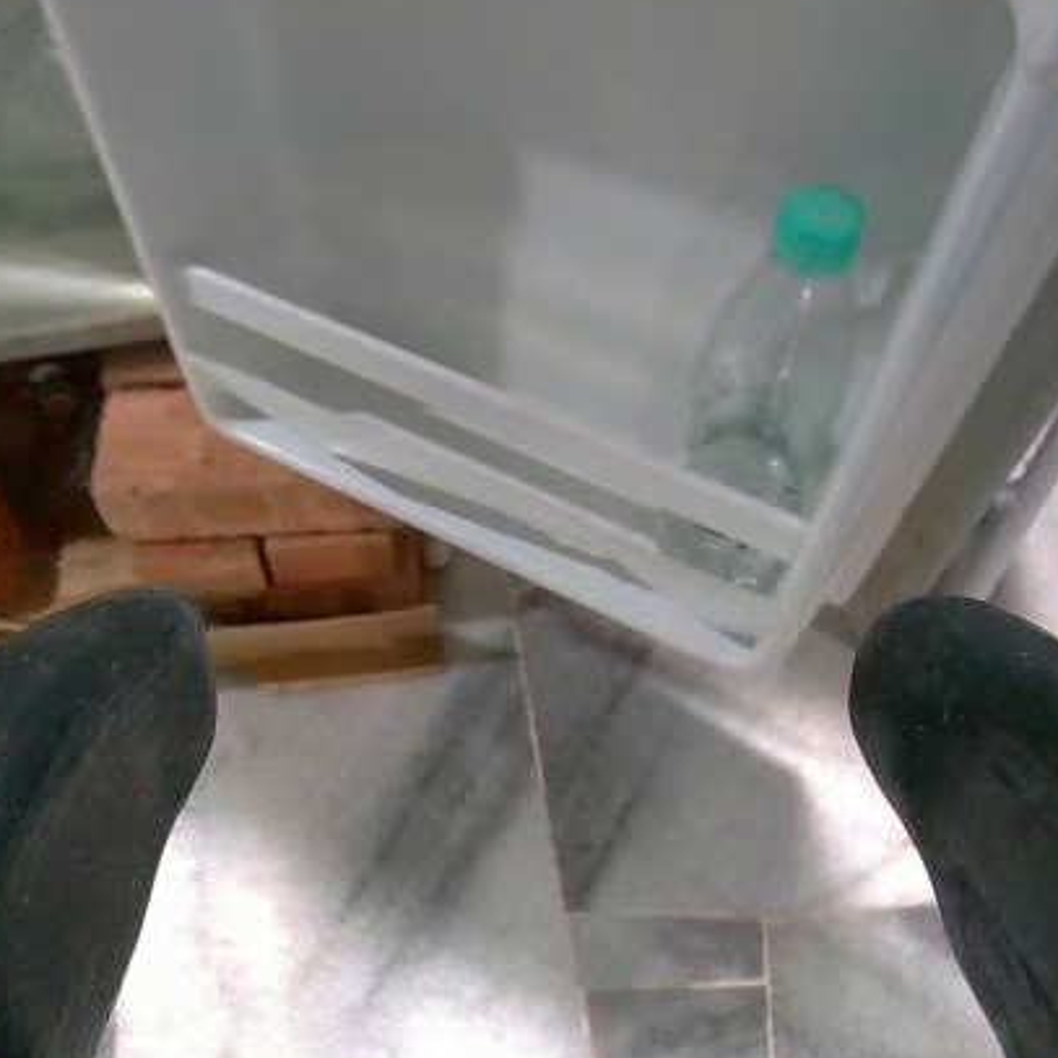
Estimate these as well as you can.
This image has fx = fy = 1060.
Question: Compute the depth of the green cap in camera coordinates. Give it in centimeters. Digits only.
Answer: 36.5

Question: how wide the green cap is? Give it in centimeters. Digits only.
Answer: 2.9

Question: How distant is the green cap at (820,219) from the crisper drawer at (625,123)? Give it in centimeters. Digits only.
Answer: 9.2

